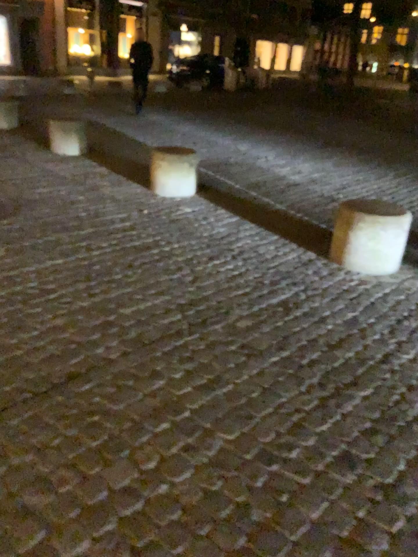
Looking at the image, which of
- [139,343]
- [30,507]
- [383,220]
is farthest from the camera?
[383,220]

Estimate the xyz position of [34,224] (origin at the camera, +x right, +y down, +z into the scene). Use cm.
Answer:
(-140, -39, 378)

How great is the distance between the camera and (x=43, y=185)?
4875mm

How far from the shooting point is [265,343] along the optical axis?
7.89 ft

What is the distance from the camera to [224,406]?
6.36 feet

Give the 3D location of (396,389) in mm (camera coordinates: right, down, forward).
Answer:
(861, 536, 2143)

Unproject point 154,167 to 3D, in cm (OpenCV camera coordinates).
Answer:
(-55, -108, 483)

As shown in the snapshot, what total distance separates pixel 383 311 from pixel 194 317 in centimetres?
119

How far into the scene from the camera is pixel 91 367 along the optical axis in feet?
6.93

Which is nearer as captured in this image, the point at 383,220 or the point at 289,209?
the point at 383,220

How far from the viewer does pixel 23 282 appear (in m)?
2.82

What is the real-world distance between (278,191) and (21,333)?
3356mm

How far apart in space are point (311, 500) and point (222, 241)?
2454mm

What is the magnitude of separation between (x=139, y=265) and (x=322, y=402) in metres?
1.64

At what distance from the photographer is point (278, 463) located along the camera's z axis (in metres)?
1.68

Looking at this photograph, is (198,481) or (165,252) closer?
(198,481)

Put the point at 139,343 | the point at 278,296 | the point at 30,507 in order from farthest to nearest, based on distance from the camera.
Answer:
the point at 278,296 → the point at 139,343 → the point at 30,507

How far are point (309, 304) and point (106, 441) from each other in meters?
1.56

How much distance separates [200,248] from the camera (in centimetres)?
360

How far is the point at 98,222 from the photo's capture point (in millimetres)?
3938

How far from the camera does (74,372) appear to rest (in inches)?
81.7

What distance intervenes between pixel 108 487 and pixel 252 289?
5.50 feet

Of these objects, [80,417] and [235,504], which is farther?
[80,417]
